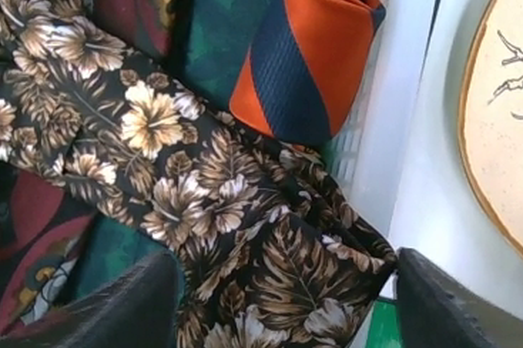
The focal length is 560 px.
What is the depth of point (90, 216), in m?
0.237
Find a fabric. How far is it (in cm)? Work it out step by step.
Pixel: (301, 76)
Edges: (260, 28), (364, 68)
Span in the image = √((364 - 260)² + (68 - 28)²) = 111 px
Real span ≈ 3.3 cm
Depth = focal length · real span / span in the image = 560 · 3.3 / 111 = 16.6 cm
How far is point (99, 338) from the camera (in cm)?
8.9
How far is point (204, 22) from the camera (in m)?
0.220
